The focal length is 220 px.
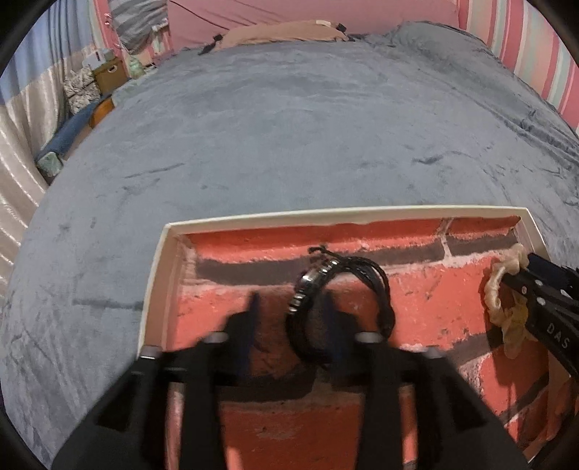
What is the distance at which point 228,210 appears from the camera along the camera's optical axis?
0.566ft

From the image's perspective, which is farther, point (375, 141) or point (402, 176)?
point (375, 141)

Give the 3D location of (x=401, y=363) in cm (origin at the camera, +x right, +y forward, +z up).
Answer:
(3.8, 6.1, -4.4)

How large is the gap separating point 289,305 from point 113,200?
229 mm

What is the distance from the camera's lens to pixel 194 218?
0.556ft

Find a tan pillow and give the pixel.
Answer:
(282, 32)

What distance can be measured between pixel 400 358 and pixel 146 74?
175.9cm

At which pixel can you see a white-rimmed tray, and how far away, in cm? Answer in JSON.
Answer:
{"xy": [156, 267], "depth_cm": 11.2}

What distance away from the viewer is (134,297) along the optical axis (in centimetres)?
13.2

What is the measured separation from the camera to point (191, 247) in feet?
0.477

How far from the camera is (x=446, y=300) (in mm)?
119

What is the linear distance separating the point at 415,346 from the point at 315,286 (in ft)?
0.241

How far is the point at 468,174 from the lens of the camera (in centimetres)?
18.7

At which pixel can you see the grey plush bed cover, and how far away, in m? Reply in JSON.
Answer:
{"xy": [290, 125], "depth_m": 0.240}

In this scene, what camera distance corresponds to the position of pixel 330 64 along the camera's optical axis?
418 mm

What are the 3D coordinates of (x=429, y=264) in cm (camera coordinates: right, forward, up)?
(9.8, 13.4, -1.9)

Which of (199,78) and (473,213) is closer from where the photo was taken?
(473,213)

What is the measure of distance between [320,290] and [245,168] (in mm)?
135

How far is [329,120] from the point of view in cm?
24.4

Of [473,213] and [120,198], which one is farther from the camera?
[120,198]
